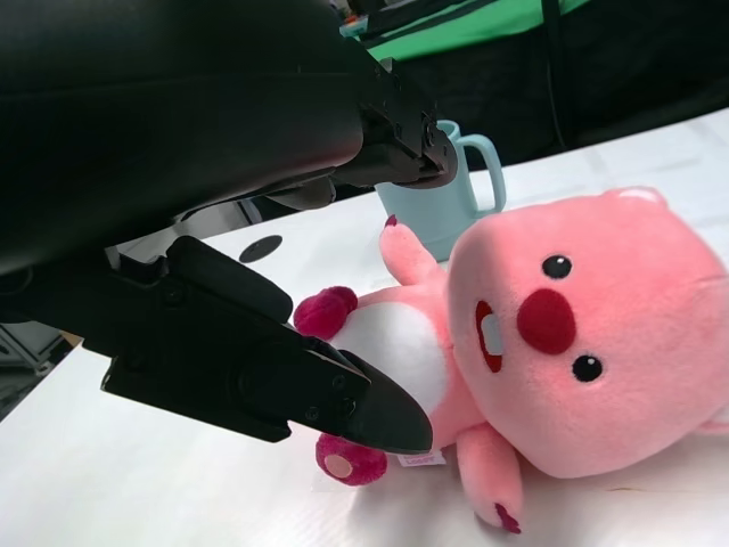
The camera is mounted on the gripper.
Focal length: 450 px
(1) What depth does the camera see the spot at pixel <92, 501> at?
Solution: Roughly 0.297 m from the viewpoint.
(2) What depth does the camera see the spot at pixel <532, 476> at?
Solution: Roughly 0.206 m from the viewpoint.
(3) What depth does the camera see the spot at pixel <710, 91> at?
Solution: Roughly 0.568 m from the viewpoint.
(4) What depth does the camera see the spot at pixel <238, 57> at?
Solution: Roughly 0.065 m from the viewpoint.
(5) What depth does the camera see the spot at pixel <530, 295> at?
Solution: Roughly 0.154 m from the viewpoint.
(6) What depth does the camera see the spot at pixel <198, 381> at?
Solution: Roughly 0.085 m from the viewpoint.
